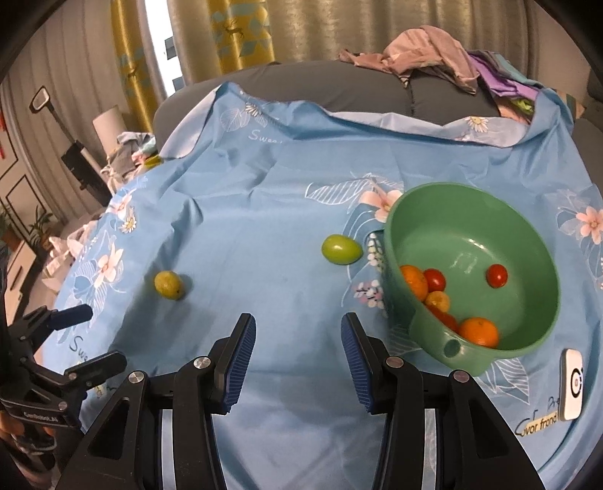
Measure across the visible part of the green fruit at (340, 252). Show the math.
Physical size ≈ 3.4 cm
Opposite edges: (334, 264), (349, 237)
Apparent size = √((349 − 334)² + (264 − 237)²) = 31 px
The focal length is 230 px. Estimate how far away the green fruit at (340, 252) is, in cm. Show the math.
Distance from the camera = focal length × physical size ÷ apparent size = 230 × 3.4 ÷ 31 = 25.2 cm
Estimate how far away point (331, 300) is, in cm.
23.5
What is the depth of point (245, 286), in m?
0.263
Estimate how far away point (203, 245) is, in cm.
31.6
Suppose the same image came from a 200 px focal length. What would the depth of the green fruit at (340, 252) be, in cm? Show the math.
Distance from the camera = focal length × physical size ÷ apparent size = 200 × 3.4 ÷ 31 = 21.9 cm
